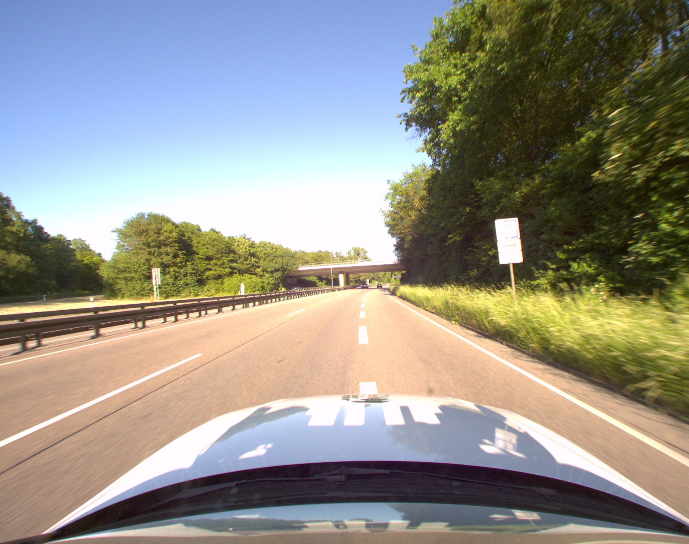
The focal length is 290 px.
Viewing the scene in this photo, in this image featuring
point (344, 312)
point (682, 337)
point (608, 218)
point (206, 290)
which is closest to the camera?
point (682, 337)

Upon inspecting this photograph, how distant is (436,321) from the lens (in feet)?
37.9

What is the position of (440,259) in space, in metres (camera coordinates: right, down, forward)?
(9.45, -1.15, 27.98)

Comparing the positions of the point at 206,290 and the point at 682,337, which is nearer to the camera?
the point at 682,337

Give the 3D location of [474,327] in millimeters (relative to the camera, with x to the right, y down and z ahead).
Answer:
(4203, 1780, 9141)

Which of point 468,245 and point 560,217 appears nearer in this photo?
point 560,217

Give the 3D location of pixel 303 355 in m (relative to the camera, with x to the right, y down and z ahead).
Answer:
(-0.85, 1.79, 6.32)

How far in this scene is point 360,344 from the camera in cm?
734

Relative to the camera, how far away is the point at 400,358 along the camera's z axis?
588cm

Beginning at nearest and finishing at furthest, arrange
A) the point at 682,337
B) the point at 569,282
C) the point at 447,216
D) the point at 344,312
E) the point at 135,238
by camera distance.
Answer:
the point at 682,337, the point at 569,282, the point at 344,312, the point at 447,216, the point at 135,238

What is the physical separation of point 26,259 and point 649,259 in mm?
84141

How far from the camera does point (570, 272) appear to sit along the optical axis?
921cm

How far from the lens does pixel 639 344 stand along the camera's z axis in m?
3.30

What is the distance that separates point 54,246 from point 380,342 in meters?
111

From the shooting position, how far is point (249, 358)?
613 centimetres

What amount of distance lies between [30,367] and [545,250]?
14.6m

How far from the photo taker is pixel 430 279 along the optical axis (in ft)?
101

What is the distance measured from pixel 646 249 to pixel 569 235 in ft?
14.6

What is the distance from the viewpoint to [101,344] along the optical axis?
8.01 m

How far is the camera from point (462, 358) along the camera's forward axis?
225 inches

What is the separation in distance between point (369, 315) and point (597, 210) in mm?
9421

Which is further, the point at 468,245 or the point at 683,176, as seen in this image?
the point at 468,245

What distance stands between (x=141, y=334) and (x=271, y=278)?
6963 cm
